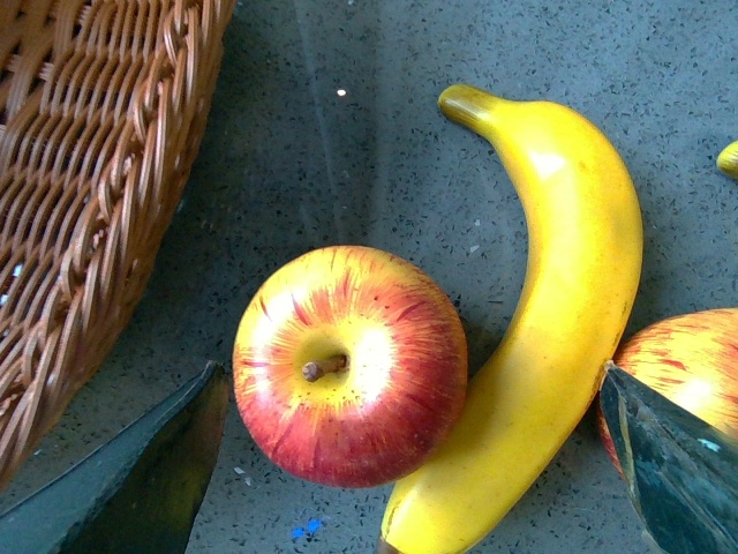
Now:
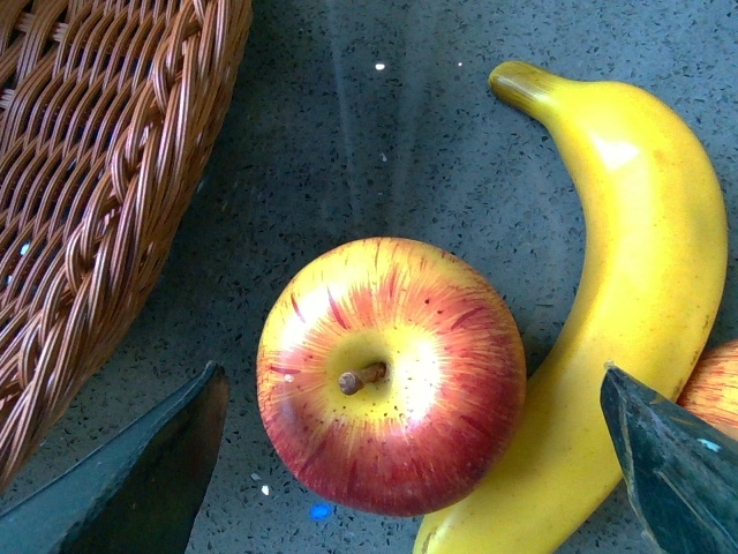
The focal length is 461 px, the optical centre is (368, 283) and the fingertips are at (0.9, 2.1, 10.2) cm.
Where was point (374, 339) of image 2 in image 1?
[332, 333]
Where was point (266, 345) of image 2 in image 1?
[240, 343]
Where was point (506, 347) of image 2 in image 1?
[446, 335]
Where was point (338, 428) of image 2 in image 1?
[303, 411]
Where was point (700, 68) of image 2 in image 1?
[625, 86]
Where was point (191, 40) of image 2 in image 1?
[166, 82]
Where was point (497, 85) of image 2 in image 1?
[445, 107]
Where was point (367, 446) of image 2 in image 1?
[328, 424]
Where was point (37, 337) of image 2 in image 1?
[38, 342]
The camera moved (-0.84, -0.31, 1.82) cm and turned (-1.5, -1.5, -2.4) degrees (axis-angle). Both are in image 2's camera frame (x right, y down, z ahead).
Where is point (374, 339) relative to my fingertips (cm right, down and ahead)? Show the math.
In image 1: (332, 333)
Lens distortion: small
Without the rotation = (332, 333) rotated by (1.5, 1.5, 2.4) degrees = (342, 319)
Shift in x = 342 - 374 = -32 px
Pixels from centre = 342 - 368 = -26 px
Depth = (focal length * move right - pixels from centre * move ahead) / shift = (461 * (-0.84) - (-26) * 1.82) / (-32) = (-387.24 - (-47.32)) / (-32) = -339.92 / (-32) = 10.6 cm
Right of the camera = (x - centre x) * depth / focal length = (374 - 368) * 10.6 / 461 = 0.1 cm
Down from the camera = (y - centre y) * depth / focal length = (339 - 283) * 10.6 / 461 = 1.3 cm
From the fingertips = (right, down, depth) - fingertips = (0.1, 1.3, 10.6) - (0.9, 2.1, 10.2) = (-0.8, -0.8, 0.4) cm
If I closed now, would that point be between the fingertips? maybe
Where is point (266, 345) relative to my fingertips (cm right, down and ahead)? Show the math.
In image 1: (240, 343)
Lens distortion: small
Without the rotation = (240, 343) rotated by (1.5, 1.5, 2.4) degrees = (251, 325)
Shift in y = 325 - 345 = -20 px
Pixels from centre = 325 - 283 = 42 px
Depth = (focal length * move down - pixels from centre * move ahead) / shift = (461 * (-0.31) - 42 * 1.82) / (-20) = (-142.91 - 76.44) / (-20) = -219.35 / (-20) = 11.0 cm
Right of the camera = (x - centre x) * depth / focal length = (266 - 368) * 11.0 / 461 = -2.4 cm
Down from the camera = (y - centre y) * depth / focal length = (345 - 283) * 11.0 / 461 = 1.5 cm
From the fingertips = (right, down, depth) - fingertips = (-2.4, 1.5, 11.0) - (0.9, 2.1, 10.2) = (-3.3, -0.6, 0.8) cm
If I closed now, would that point be between the fingertips? maybe
